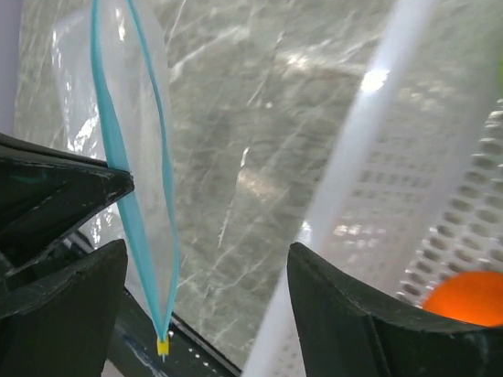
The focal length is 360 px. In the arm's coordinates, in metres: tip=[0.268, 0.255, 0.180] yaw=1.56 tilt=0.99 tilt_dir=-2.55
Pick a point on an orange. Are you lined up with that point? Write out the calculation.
Orange: pixel (469, 297)
Where the gripper would land, going straight down: (355, 210)
Offset right in the image ≈ 0.081 m
Offset up in the image ≈ -0.034 m
Image right, in the arm's axes = (cos(yaw), sin(yaw)) = (cos(1.56), sin(1.56)) = (0.011, 1.000)
Image up, in the arm's axes = (-sin(yaw), cos(yaw)) = (-1.000, 0.011)
Move = offset right × image right + offset up × image up = 0.081 × (0.011, 1.000) + (-0.034) × (-1.000, 0.011) = (0.035, 0.081) m
New position = tip + move = (0.268, 0.255) + (0.035, 0.081) = (0.303, 0.336) m
Distance to move = √(0.035² + 0.081²) = 0.088 m
Lined up (within 0.02 m)? 0.088 ≥ 0.02, so no
